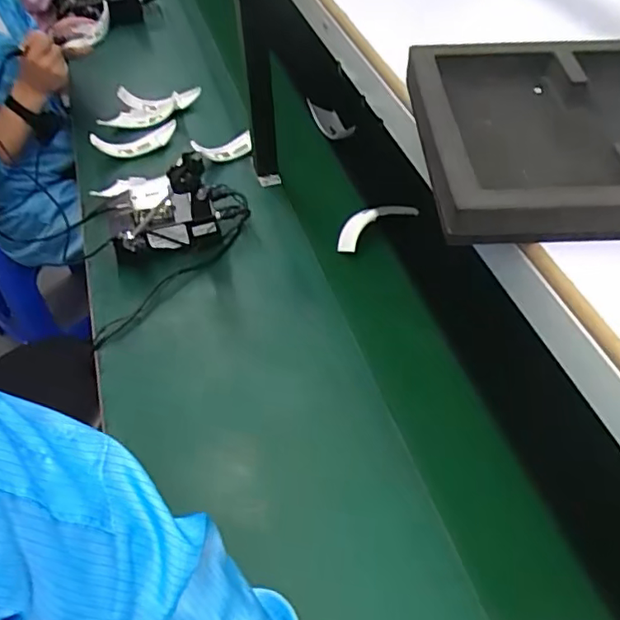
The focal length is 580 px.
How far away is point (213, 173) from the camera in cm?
119.8

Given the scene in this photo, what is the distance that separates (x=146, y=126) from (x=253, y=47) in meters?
0.398

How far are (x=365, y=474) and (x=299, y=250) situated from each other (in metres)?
0.449

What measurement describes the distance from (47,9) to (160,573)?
6.584ft

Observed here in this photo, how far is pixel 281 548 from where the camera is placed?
0.725m

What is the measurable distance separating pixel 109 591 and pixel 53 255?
1.232 metres

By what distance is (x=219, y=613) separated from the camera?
0.411 meters

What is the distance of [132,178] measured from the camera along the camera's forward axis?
3.746 feet

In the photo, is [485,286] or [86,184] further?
[86,184]

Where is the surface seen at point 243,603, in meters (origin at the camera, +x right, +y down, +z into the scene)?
(-0.049, 0.217, 0.431)

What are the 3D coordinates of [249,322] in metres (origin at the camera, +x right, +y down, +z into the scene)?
(-0.102, 0.022, 0.984)

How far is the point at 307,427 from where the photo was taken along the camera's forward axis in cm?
83.3

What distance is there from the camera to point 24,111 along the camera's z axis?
1.169 m

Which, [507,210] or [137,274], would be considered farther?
[137,274]

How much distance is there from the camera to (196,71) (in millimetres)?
1568

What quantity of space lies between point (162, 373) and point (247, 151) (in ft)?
1.785

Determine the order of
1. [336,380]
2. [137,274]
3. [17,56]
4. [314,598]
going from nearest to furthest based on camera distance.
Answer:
[314,598] < [336,380] < [137,274] < [17,56]

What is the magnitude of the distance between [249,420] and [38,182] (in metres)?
0.828

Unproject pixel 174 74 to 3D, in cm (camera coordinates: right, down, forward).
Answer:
(-37.1, -64.4, 159.5)

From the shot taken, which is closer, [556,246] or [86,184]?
[556,246]

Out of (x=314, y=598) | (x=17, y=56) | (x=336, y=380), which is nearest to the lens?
(x=314, y=598)

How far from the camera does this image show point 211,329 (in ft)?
3.165

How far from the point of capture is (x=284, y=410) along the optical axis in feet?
2.802
